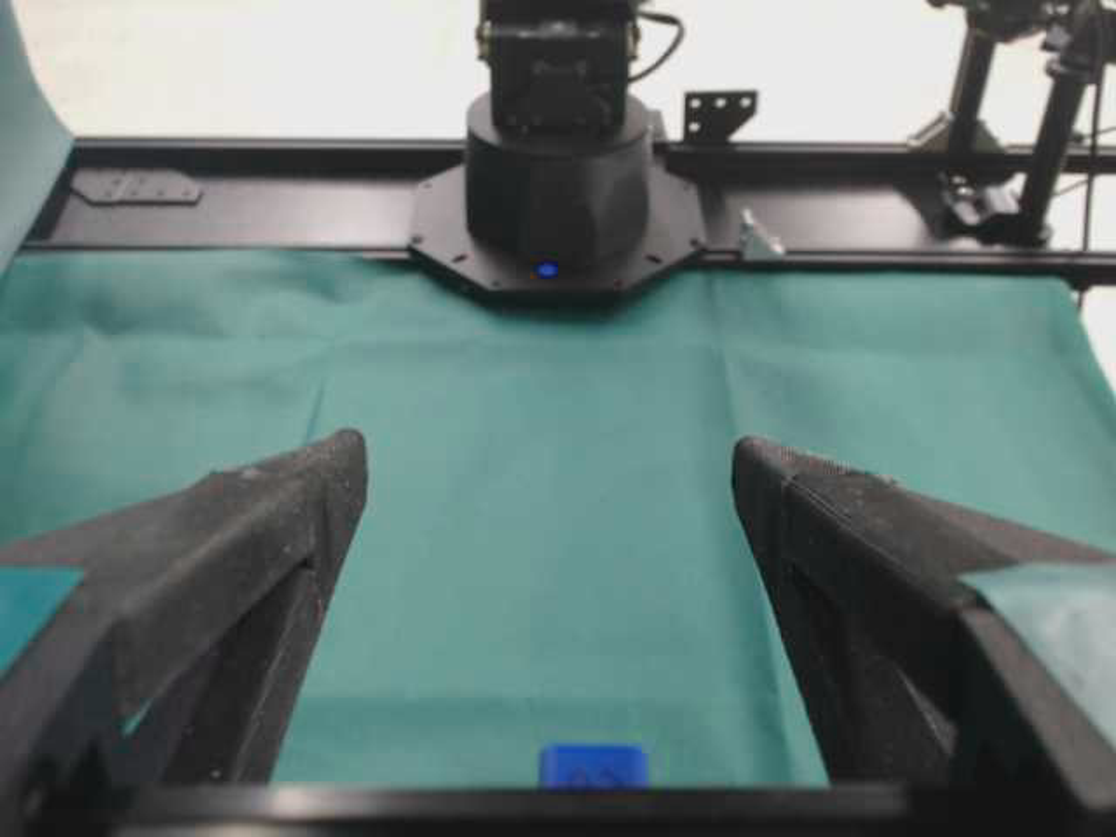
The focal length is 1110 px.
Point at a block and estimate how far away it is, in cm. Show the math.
Location: (593, 764)
Endpoints: (539, 766), (647, 766)
Apparent span = 647 − 539 = 108 px
True span ≈ 3.9 cm
Distance from the camera = focal length × true span ÷ apparent span = 1110 × 3.9 ÷ 108 = 40.1 cm
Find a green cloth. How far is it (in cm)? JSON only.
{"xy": [558, 473], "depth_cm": 59.4}
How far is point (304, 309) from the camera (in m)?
0.713
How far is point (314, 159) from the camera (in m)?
0.876
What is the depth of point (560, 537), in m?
0.558
